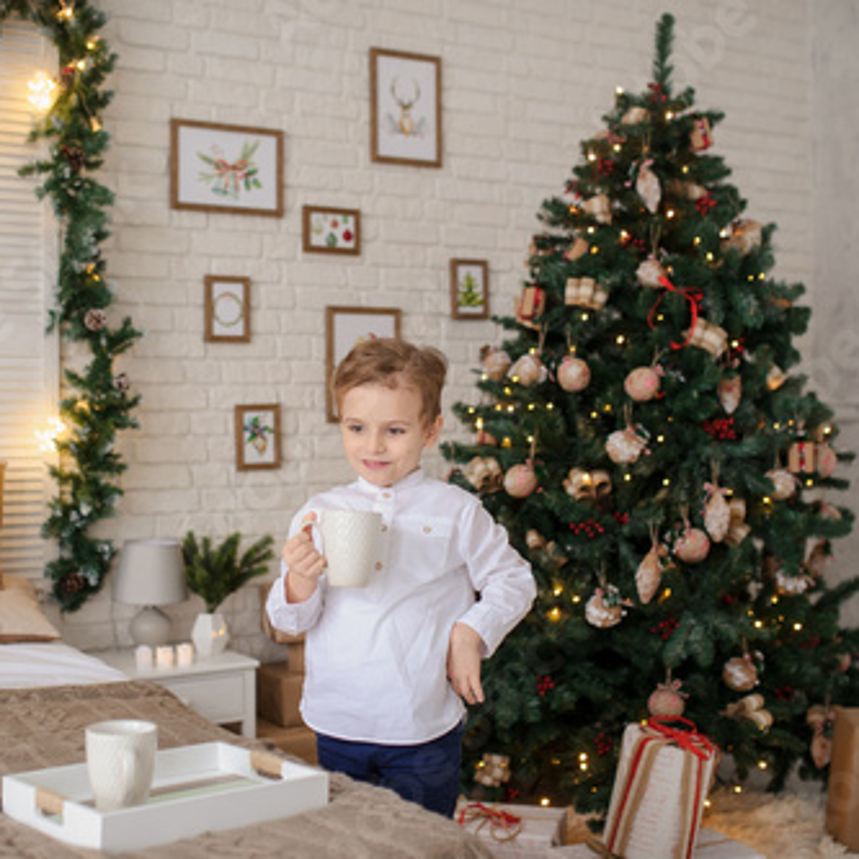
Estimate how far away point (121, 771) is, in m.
1.33
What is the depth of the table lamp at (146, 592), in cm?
359.0
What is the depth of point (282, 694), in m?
3.73
